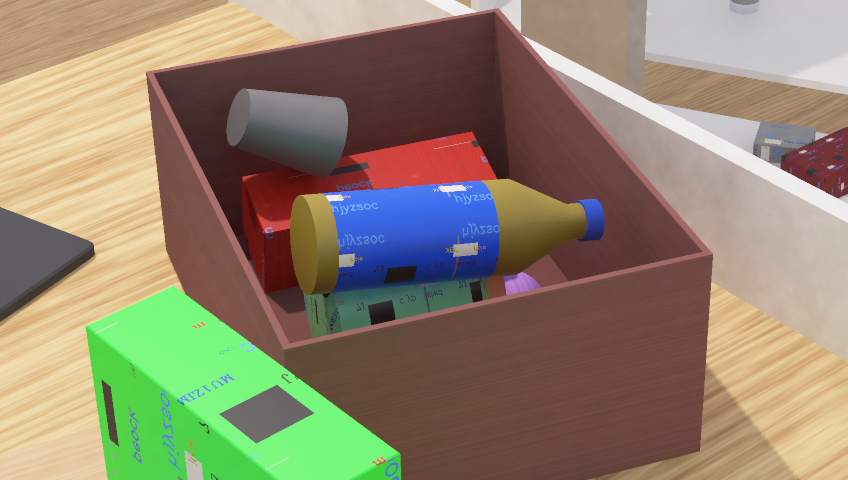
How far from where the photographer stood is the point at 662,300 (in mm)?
1330

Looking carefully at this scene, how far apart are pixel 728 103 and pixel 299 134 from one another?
5.458 ft

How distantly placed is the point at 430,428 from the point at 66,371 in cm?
34.6

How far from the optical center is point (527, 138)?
162.3 centimetres

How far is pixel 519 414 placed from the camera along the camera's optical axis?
4.395ft

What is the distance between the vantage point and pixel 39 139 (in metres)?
1.823

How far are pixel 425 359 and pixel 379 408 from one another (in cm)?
4.5

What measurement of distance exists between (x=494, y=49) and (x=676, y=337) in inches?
15.60

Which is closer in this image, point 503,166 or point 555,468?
point 555,468

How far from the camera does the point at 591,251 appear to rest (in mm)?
1532

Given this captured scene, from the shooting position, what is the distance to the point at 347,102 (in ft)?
5.361

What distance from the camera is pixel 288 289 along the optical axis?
159.7 centimetres

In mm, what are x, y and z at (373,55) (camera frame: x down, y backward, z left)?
(-152, -1619, 42)

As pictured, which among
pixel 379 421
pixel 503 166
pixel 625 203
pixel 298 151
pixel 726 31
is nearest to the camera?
pixel 379 421

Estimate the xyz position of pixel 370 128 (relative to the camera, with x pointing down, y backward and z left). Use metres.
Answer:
(-0.094, -1.655, 0.045)

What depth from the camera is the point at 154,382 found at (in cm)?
103.1
